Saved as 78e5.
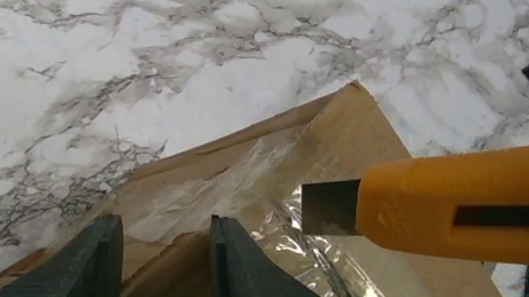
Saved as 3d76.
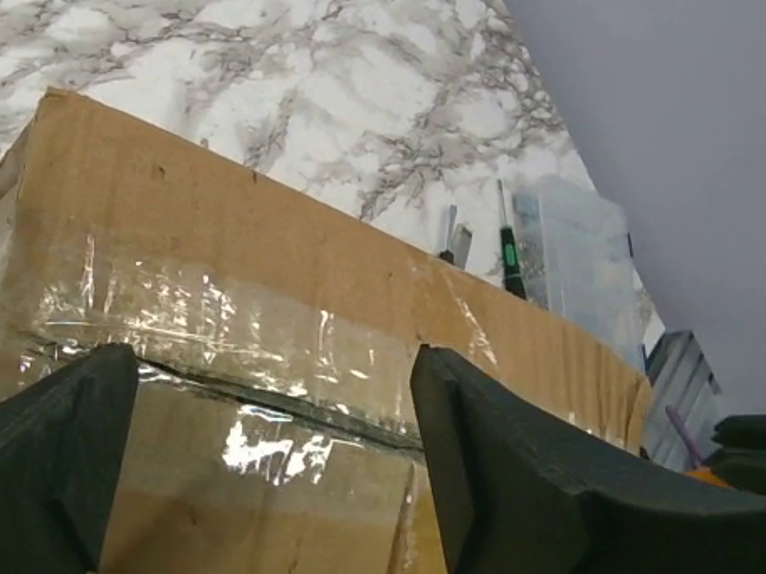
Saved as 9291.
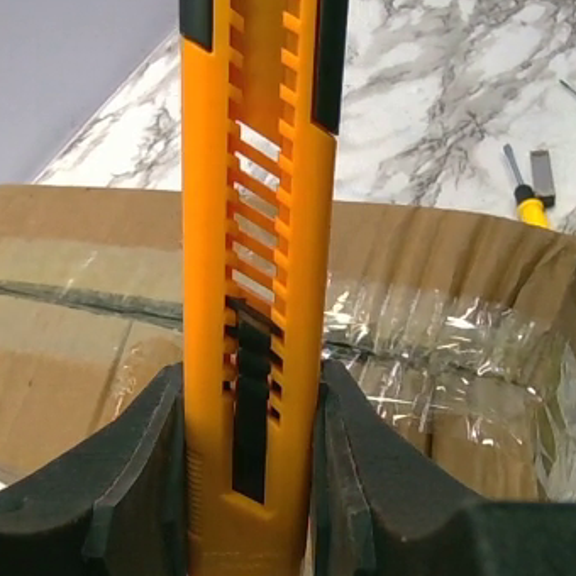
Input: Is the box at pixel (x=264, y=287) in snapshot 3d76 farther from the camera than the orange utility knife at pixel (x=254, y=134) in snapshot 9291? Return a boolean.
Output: true
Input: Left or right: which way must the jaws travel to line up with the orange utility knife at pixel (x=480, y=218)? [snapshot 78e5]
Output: right
